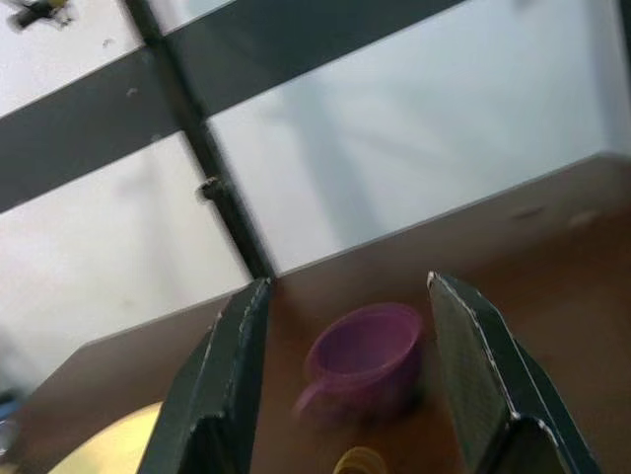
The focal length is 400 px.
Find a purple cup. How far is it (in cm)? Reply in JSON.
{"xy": [345, 385], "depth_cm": 27.1}
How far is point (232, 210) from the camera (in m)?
0.751
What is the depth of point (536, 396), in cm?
6.9
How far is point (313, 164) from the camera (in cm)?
90.0
